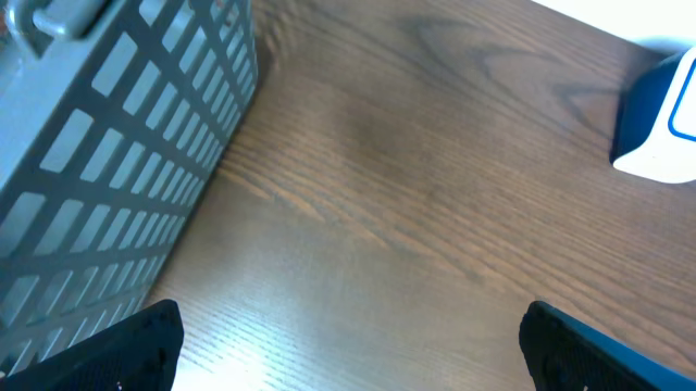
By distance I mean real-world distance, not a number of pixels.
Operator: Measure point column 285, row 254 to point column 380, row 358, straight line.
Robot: ~14.5 cm
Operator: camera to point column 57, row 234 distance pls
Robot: ~15.6 cm
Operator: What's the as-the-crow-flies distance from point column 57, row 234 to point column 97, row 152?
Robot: ~4.0 cm
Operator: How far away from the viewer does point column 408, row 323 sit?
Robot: ~36.8 cm
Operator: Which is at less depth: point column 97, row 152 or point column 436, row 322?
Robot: point column 97, row 152
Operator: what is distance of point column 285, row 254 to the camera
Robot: ~37.0 cm
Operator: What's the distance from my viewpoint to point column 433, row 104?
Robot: ~40.8 cm
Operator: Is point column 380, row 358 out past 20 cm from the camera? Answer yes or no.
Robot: yes
